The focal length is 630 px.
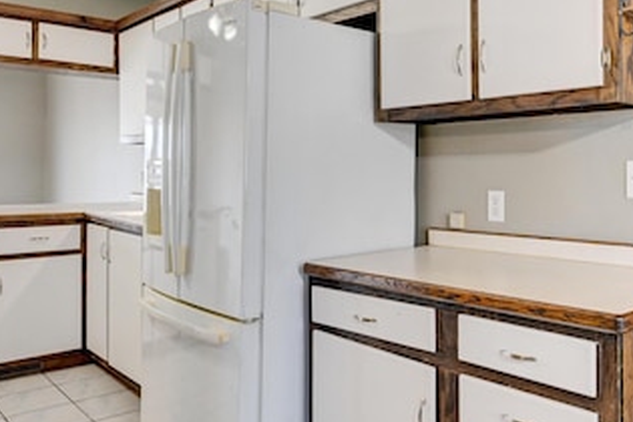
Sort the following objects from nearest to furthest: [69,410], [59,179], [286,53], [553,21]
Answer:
[553,21], [286,53], [69,410], [59,179]

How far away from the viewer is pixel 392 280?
1.81 meters

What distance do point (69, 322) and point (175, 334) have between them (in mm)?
1790

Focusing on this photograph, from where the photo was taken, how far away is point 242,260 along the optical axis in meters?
2.06

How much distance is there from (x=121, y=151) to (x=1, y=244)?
4.88 ft

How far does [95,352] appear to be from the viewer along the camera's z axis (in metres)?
3.89

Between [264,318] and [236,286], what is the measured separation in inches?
5.6

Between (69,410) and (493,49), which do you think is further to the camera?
(69,410)

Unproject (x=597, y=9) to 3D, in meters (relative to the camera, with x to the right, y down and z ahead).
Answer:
(0.77, -0.56, 1.63)

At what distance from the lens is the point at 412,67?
217 centimetres

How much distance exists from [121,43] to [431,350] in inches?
143

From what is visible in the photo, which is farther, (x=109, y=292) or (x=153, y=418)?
(x=109, y=292)

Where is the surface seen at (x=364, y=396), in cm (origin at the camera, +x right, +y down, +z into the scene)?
(15, 56, 196)

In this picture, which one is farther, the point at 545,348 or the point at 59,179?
the point at 59,179

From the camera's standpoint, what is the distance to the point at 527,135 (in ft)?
7.20

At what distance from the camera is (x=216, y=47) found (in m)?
2.15

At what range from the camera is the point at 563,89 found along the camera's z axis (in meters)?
1.73

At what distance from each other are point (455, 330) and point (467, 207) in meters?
0.88

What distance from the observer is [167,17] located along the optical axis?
3898 mm

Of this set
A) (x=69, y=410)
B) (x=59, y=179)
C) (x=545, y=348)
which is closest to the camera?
(x=545, y=348)

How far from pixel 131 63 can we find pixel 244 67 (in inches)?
102

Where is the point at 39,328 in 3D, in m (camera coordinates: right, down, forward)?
(-1.57, 0.66, 3.83)

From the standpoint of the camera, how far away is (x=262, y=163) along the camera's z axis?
2062 millimetres
